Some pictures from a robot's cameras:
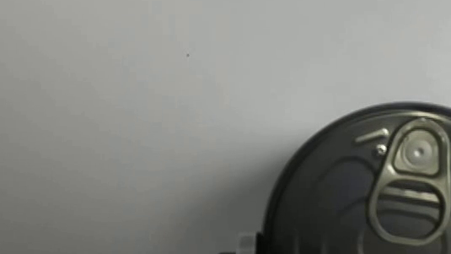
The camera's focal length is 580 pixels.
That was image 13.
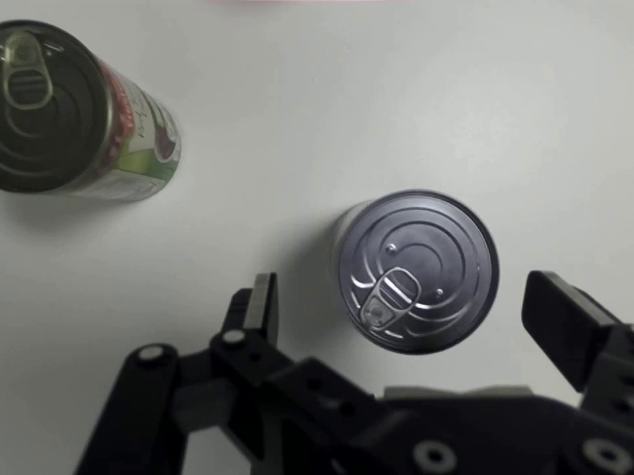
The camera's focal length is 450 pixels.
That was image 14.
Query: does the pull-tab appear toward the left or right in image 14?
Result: left
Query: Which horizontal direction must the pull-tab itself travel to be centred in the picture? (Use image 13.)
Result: left
